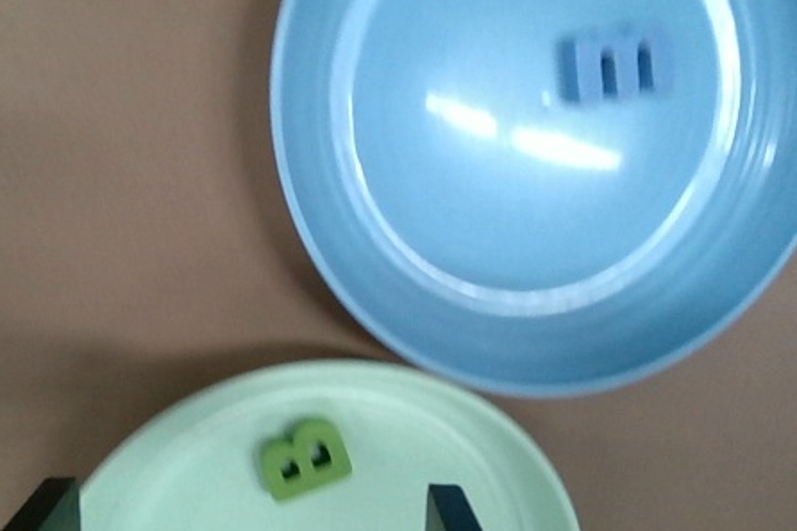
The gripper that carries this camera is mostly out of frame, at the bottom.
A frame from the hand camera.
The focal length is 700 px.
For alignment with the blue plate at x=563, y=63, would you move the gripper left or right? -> To bring the tool in line with the blue plate at x=563, y=63, nudge it right.
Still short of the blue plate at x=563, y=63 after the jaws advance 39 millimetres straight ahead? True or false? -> true
